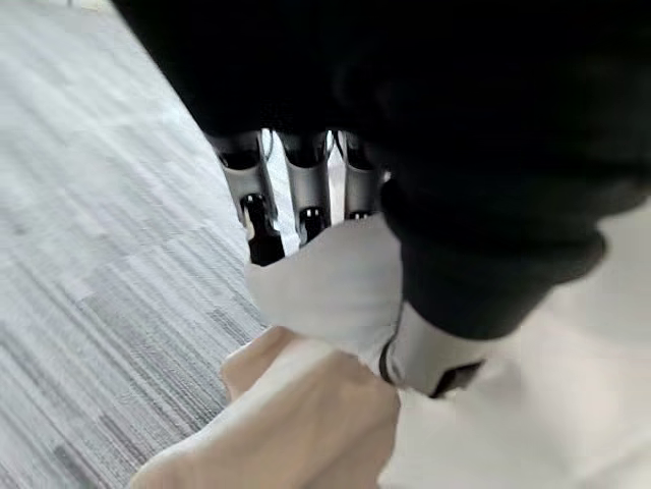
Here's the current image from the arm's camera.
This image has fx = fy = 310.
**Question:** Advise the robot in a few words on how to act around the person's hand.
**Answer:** Move slowly and avoid pinching it.

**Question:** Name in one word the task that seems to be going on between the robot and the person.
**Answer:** Handover

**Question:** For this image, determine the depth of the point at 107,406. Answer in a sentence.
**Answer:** The estimated depth of the point at 107,406 from the camera is 613 mm.

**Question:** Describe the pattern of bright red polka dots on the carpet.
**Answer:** No polka dots; it has grey streaks.

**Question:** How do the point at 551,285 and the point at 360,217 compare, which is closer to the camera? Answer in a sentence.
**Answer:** In this photo, of the point at 551,285 and the point at 360,217, the one closer to the camera is the point at 551,285.

